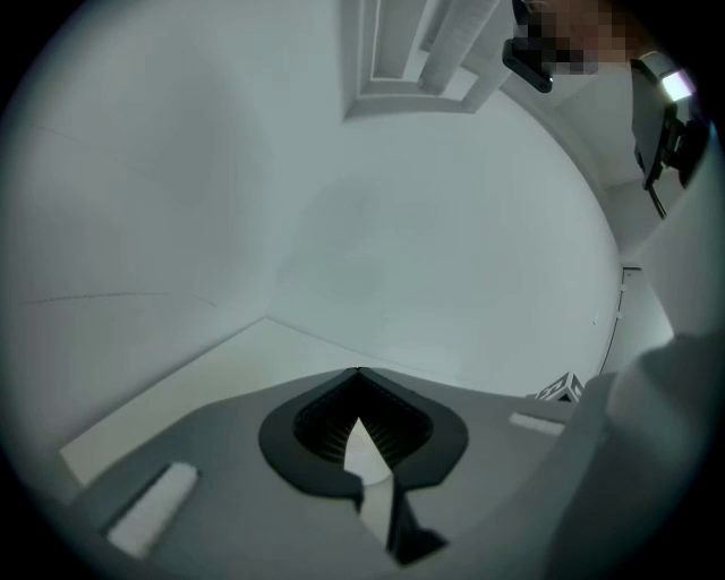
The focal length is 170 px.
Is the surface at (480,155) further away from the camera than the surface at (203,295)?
yep
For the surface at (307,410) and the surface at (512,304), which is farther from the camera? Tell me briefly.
I think the surface at (512,304).
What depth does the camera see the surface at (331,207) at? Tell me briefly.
The depth is 539 mm.
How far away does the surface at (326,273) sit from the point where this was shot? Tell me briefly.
558 mm or so.
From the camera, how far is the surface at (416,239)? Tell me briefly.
I'd estimate 564 mm.
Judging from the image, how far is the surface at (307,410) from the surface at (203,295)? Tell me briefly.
Roughly 332 mm.
